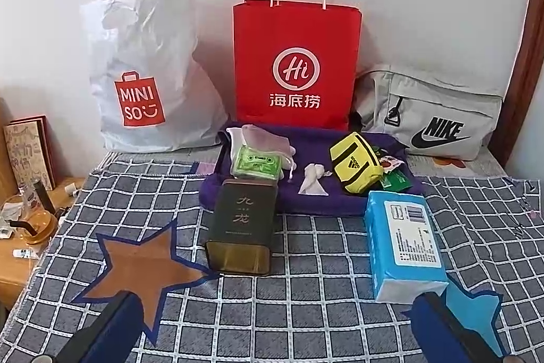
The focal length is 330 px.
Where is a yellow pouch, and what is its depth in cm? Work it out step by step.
Location: (356, 167)
Edge pixels: (336, 175), (374, 152)
Apparent size = sqrt((374 - 336)**2 + (175 - 152)**2) = 44 px
Physical size ~ 7.8 cm
Depth = focal length * physical size / apparent size = 330 * 7.8 / 44 = 58.5 cm
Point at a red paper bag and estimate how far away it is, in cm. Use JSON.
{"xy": [295, 50], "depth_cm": 53.8}
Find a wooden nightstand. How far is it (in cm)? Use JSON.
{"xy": [5, 275], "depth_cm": 54.8}
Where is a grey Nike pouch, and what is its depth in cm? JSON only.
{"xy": [439, 117], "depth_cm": 59.5}
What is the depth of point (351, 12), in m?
0.490
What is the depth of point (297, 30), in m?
0.513
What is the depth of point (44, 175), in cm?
75.2
